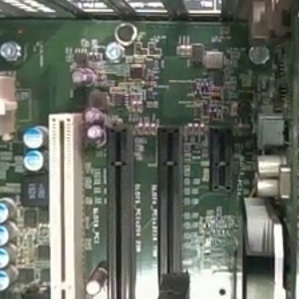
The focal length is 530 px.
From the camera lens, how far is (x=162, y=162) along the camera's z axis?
0.711ft

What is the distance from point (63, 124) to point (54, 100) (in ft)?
0.05

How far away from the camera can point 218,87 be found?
0.21 metres

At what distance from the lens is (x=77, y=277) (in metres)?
0.22

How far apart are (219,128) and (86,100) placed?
5.5cm

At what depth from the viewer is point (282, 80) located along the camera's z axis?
208 millimetres

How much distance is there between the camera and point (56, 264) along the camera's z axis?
0.708 ft

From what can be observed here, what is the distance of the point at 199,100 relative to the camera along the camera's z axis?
213mm

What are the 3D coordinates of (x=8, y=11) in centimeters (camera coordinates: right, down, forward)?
(-5.2, -5.2, 20.6)

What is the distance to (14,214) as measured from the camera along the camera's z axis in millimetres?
223

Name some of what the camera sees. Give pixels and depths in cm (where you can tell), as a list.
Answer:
- gpu (266, 291)
- motherboard (176, 241): 21.9 cm

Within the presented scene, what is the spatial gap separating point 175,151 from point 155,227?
1.27 inches

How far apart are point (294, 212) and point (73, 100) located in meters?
0.10

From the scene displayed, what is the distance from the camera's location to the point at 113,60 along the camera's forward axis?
216 millimetres

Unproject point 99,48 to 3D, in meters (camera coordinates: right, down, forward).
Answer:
(-0.020, -0.041, 0.217)
